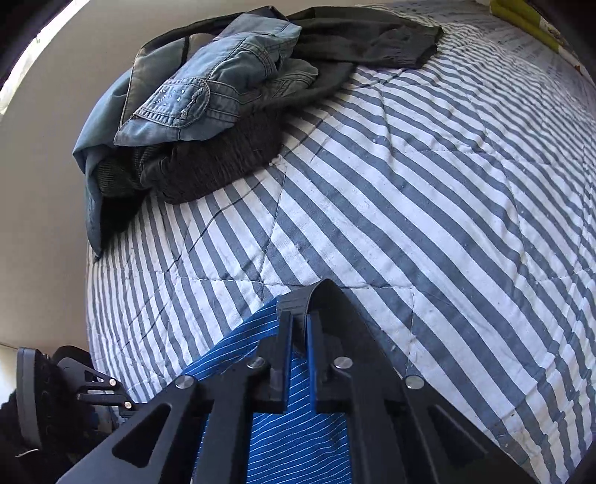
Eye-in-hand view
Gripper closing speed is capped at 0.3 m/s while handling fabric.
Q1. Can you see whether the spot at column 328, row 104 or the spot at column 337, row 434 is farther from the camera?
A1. spot at column 328, row 104

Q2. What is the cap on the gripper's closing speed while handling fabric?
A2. 0.3 m/s

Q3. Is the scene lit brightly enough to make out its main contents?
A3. Yes, the light is bright enough to see the main contents clearly.

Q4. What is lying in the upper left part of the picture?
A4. A pile of clothes, including denim

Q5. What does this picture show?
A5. A gripper holds a blue striped piece of fabric with a dark band above a striped bed cover, with a pile of clothes lying further back.

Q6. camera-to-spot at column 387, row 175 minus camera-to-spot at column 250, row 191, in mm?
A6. -42

